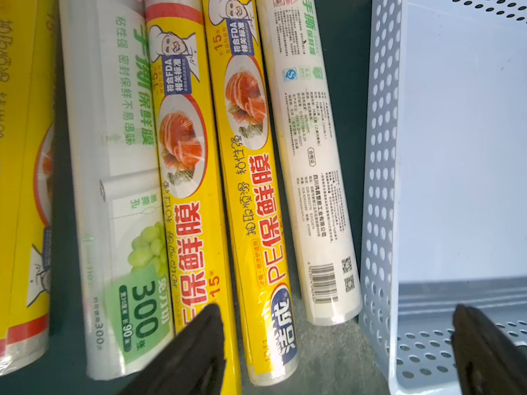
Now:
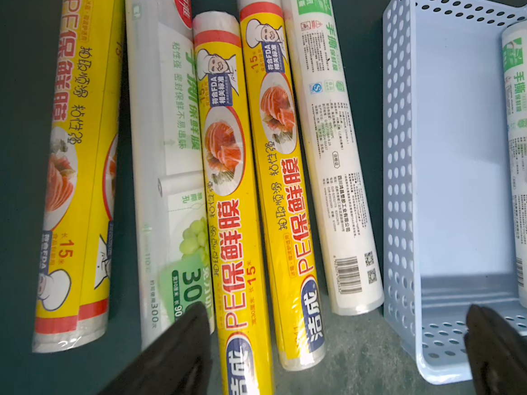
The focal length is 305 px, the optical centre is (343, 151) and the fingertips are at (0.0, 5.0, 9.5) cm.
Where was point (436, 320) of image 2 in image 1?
[414, 328]
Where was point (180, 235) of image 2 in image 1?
[129, 246]
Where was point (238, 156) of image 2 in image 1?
[198, 152]
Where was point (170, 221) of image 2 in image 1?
[115, 229]
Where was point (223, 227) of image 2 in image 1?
[181, 233]
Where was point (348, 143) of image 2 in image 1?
[326, 137]
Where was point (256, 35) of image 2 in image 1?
[220, 10]
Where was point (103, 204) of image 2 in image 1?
[35, 209]
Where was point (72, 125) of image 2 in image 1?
out of view
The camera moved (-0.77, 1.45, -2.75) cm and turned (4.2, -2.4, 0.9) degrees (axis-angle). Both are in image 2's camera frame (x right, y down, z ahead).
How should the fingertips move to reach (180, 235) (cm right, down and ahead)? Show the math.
Same point in image 1: (129, 246)
Lens distortion: small
Corrected for the turn = (129, 246) rotated by (-4.2, 2.4, -0.9) degrees = (144, 271)
Shift in x = 144 - 180 = -36 px
Pixels from centre = 144 - 343 = -199 px
Depth = (focal length * move right - pixels from centre * move ahead) / shift = (305 * (-0.77) - (-199) * (-2.75)) / (-36) = (-234.85 - 547.25) / (-36) = -782.1 / (-36) = 21.7 cm
Right of the camera ~ -11.6 cm
Down from the camera ~ 5.6 cm
Offset = (right, down, depth) - fingertips = (-11.6, 5.6, 21.7) - (0.0, 5.0, 9.5) = (-11.6, 0.6, 12.2) cm
If I closed now, would that point be between the fingertips? no
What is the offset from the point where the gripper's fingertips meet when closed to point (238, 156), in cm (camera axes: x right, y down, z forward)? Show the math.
Same point in image 1: (198, 152)
Lens distortion: small
Corrected for the turn = (198, 152) rotated by (-4.2, 2.4, -0.9) degrees = (213, 176)
Shift in x = 213 - 238 = -25 px
Pixels from centre = 213 - 343 = -130 px
Depth = (focal length * move right - pixels from centre * move ahead) / shift = (305 * (-0.77) - (-130) * (-2.75)) / (-25) = (-234.85 - 357.5) / (-25) = -592.35 / (-25) = 23.7 cm
Right of the camera = (x - centre x) * depth / focal length = (238 - 343) * 23.7 / 305 = -8.2 cm
Down from the camera = (y - centre y) * depth / focal length = (156 - 151) * 23.7 / 305 = 0.4 cm
Offset = (right, down, depth) - fingertips = (-8.2, 0.4, 23.7) - (0.0, 5.0, 9.5) = (-8.2, -4.6, 14.2) cm
If I closed now, would that point be between the fingertips? no
